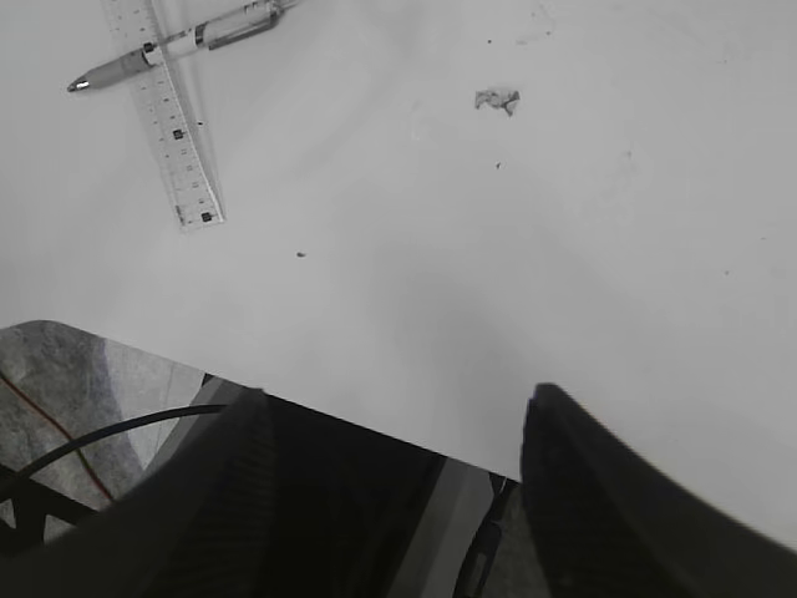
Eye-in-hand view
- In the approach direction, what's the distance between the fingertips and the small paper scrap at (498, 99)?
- roughly 24.1 cm
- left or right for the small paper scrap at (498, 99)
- right
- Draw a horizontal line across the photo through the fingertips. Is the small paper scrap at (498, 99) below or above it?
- above
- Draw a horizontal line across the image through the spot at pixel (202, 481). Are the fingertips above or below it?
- above
